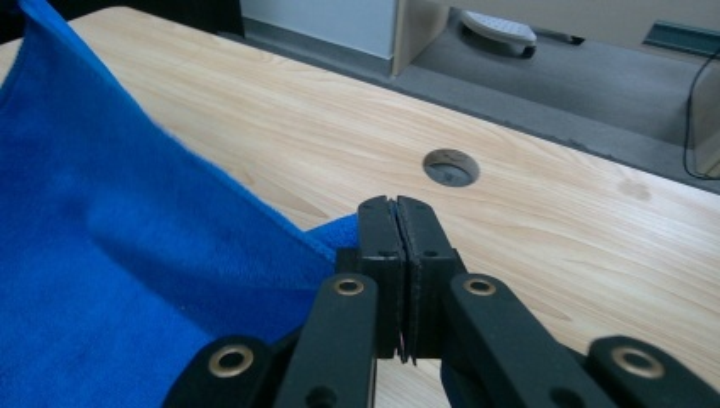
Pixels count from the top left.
Which one is closer up, pixel (209, 17) or pixel (260, 96)? Tell me briefly.
Out of pixel (209, 17) and pixel (260, 96), closest to the camera is pixel (260, 96).
Please estimate how far pixel (209, 17) lies from pixel (588, 332). Measure in m. A rough figure will do. Tell me briefly.
The estimated distance from pixel (588, 332) to pixel (209, 17) is 1.57m.
Could you work out the distance between pixel (260, 96) and pixel (146, 318) (m)? A rough figure will do. Tell me briefly.
A string stretched from pixel (260, 96) to pixel (146, 318) would measure 0.25m.
